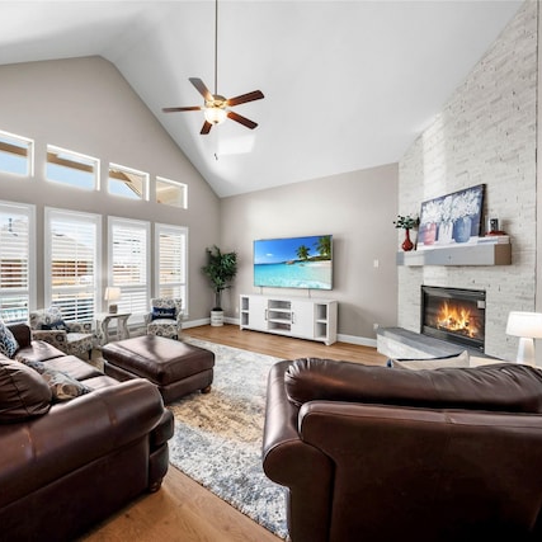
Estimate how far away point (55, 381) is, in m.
1.567
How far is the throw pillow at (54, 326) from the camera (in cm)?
381.1
